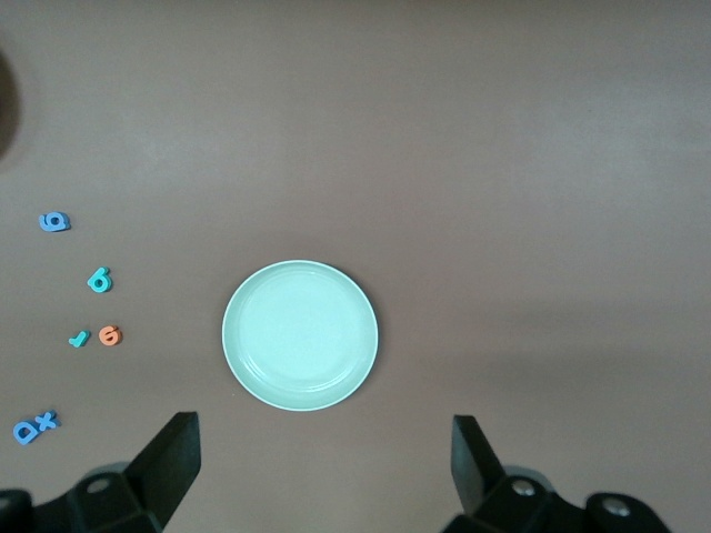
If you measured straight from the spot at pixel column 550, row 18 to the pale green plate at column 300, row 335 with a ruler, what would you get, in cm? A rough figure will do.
50 cm
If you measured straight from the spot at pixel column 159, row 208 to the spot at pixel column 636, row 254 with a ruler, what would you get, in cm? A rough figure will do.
61 cm
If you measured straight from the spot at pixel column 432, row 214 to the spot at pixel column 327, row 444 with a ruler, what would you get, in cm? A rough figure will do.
34 cm
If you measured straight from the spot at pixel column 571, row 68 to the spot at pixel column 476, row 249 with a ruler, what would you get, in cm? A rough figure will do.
25 cm
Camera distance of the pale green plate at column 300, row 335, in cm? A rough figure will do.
57 cm
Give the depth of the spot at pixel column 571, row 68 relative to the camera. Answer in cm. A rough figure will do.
52 cm
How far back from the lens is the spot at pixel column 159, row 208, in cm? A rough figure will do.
55 cm
